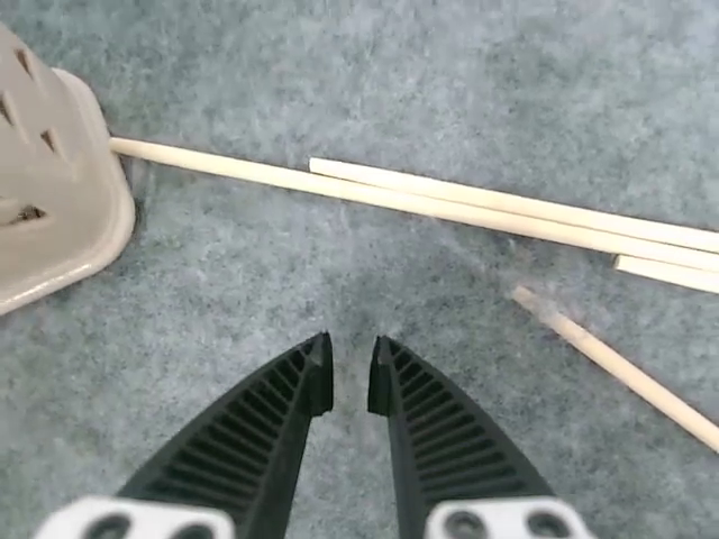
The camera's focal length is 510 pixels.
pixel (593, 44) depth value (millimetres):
163
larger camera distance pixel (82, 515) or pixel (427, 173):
pixel (427, 173)
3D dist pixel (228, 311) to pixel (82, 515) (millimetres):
88
